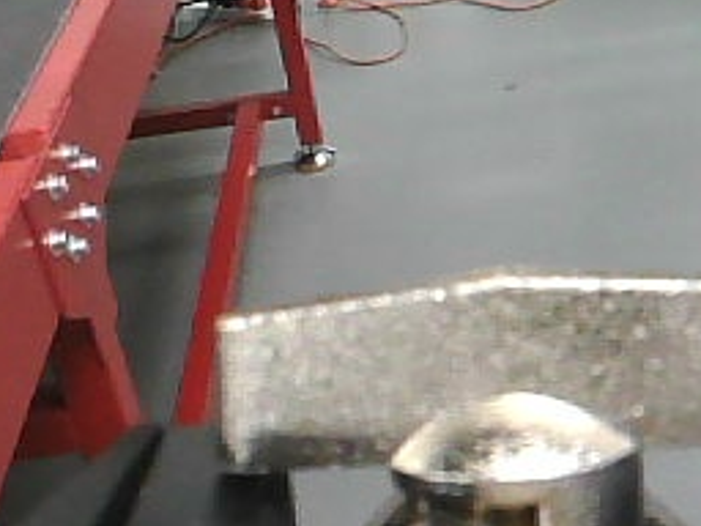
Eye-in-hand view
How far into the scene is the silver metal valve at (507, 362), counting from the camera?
Approx. 10.6 cm.
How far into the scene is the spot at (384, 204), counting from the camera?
Approx. 227.1 cm.
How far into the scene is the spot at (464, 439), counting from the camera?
Approx. 10.4 cm.
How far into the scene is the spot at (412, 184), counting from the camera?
Approx. 230.6 cm.
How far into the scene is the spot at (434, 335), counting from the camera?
Approx. 10.6 cm.
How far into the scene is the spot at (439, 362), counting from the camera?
Approx. 10.6 cm.
